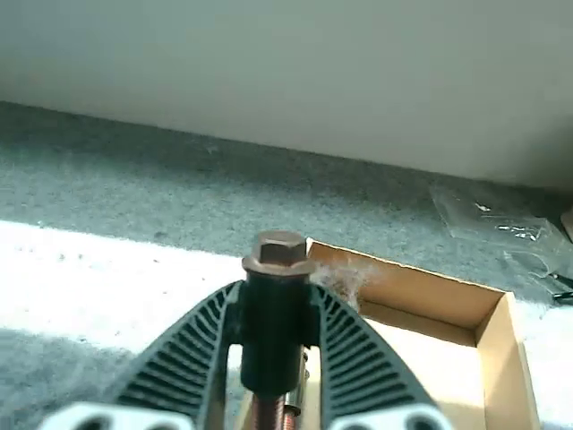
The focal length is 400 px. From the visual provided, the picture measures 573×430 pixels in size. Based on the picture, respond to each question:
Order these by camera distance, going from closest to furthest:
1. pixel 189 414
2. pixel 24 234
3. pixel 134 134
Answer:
pixel 189 414, pixel 24 234, pixel 134 134

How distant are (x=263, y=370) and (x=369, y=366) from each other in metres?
0.038

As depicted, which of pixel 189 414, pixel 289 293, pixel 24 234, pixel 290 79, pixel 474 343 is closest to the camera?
pixel 189 414

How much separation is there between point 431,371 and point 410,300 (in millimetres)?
52

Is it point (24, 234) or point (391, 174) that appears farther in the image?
point (391, 174)

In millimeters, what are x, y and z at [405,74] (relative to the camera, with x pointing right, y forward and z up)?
(113, 424, 147)

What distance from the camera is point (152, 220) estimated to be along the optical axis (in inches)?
14.35

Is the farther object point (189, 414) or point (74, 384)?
point (74, 384)

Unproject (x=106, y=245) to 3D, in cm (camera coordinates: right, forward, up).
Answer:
(-15.8, 33.6, -2.4)

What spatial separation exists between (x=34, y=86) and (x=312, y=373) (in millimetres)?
453

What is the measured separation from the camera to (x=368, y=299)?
32.3 centimetres

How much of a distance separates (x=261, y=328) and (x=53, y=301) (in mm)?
244

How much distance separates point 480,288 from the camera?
0.947 ft

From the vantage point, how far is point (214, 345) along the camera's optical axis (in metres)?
0.095

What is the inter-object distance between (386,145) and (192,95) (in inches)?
9.10

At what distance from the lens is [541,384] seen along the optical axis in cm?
29.2

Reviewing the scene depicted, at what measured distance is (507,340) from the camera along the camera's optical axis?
266mm

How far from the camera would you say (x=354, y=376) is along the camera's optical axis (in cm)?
8.5

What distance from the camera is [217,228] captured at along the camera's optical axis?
0.369 m

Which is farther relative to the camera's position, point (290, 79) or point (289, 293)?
point (290, 79)

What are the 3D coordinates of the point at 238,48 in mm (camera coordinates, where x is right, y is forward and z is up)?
(-61, 423, 174)

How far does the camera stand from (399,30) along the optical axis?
0.398m

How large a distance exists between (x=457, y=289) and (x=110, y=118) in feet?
1.403
